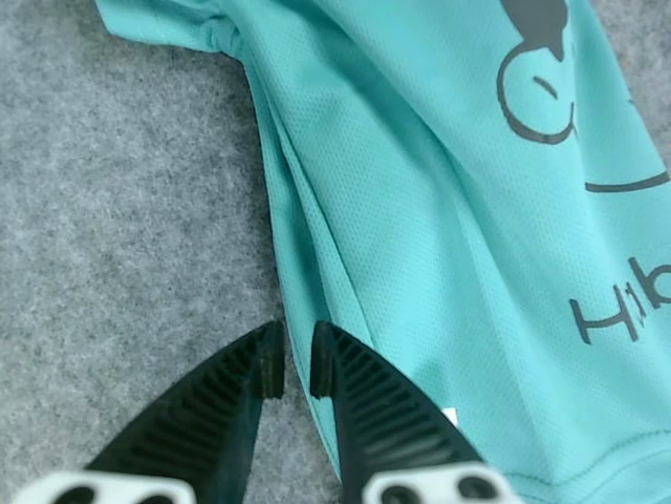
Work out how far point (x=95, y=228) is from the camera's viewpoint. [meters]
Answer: 0.162 meters, roughly.
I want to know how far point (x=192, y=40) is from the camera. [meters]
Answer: Maybe 0.157 meters.
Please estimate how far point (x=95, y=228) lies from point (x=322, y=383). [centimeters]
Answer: 10.0 centimeters
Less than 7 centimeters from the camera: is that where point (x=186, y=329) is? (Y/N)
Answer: N
